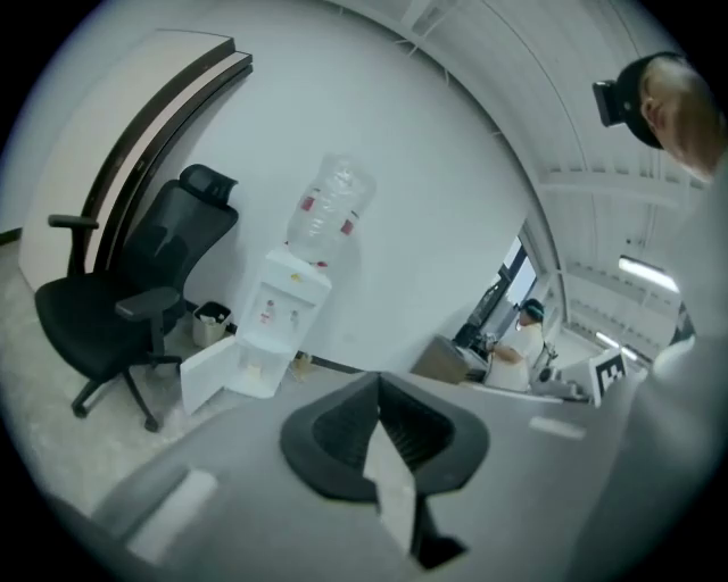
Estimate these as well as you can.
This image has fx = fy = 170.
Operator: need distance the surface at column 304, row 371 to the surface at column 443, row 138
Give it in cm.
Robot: Approximately 208 cm.
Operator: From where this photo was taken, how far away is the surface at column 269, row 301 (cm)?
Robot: Approximately 65 cm.
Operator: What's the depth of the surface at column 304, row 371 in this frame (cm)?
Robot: Approximately 120 cm.
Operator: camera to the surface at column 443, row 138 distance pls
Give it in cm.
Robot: Approximately 98 cm.
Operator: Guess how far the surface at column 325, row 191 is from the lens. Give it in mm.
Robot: Approximately 612 mm.
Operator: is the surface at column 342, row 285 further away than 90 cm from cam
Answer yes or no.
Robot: Yes.
